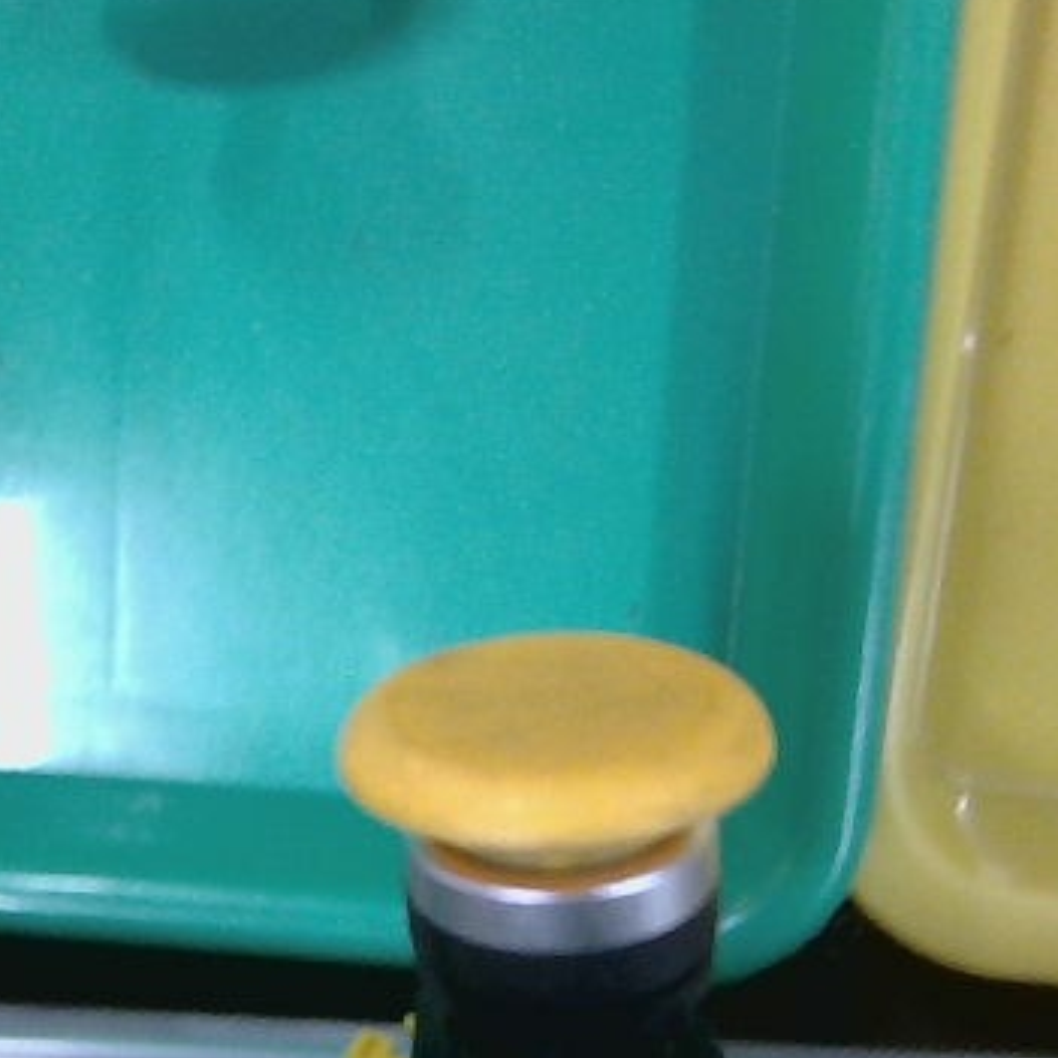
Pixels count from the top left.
How wide is the yellow button at (535, 752) where the fingers would close on it?
[A] 2.8 inches
[B] 0.6 inches
[C] 1.7 inches
[D] 1.0 inches
[C] 1.7 inches
For this image, determine the depth of the yellow button at (535, 752).
[A] 1.2 inches
[B] 2.5 inches
[C] 10.8 inches
[D] 5.2 inches
[D] 5.2 inches
